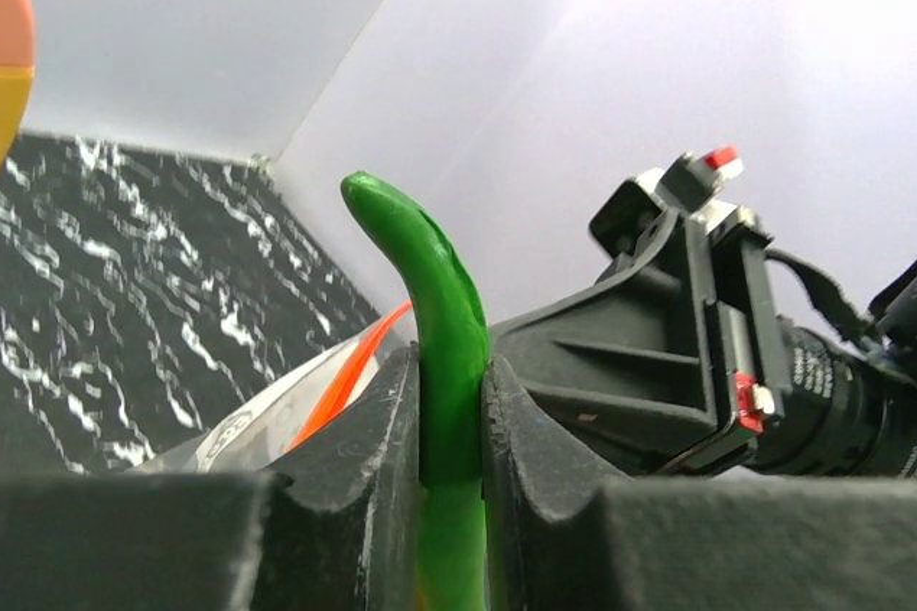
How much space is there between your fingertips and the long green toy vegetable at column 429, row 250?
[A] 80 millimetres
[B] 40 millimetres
[B] 40 millimetres
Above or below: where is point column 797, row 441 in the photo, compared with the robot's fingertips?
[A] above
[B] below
[B] below
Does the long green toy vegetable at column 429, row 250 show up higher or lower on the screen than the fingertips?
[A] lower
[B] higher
[B] higher
